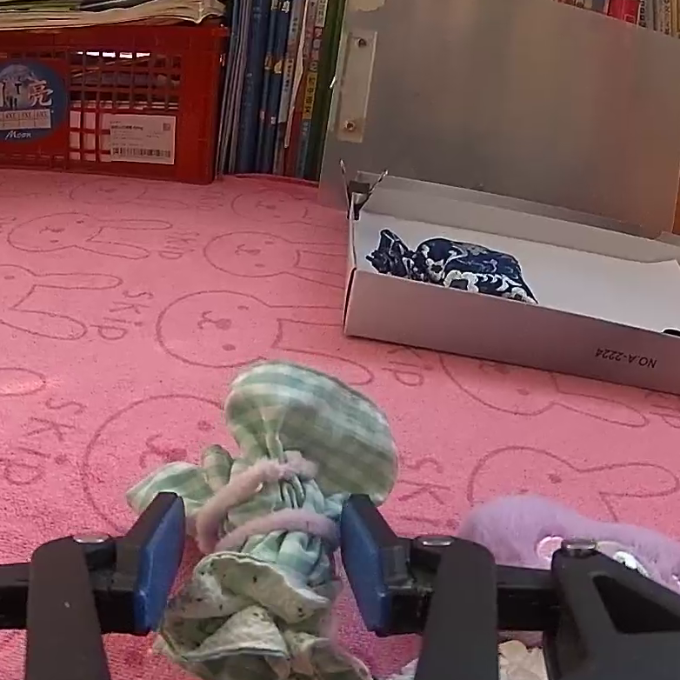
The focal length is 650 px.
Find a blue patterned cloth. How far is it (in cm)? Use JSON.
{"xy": [446, 260], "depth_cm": 33.1}
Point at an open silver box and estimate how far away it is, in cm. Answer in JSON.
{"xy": [568, 343], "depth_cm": 29.8}
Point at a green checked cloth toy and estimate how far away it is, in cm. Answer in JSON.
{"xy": [308, 428], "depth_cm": 15.8}
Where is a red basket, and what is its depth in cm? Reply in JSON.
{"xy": [55, 99], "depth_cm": 52.8}
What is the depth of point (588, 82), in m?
0.474
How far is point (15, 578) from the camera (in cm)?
9.6
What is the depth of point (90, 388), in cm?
26.2
